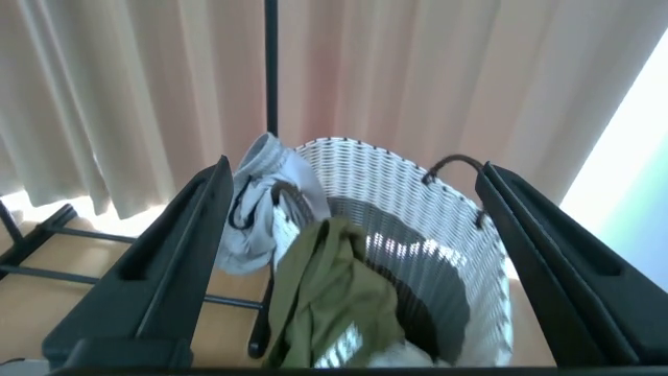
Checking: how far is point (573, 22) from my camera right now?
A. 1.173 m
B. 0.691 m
B.
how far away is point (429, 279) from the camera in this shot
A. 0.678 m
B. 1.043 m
A.
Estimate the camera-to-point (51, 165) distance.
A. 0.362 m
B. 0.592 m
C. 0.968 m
C.
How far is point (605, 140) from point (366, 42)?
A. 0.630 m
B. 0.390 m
A.
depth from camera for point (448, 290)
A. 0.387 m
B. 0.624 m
B.
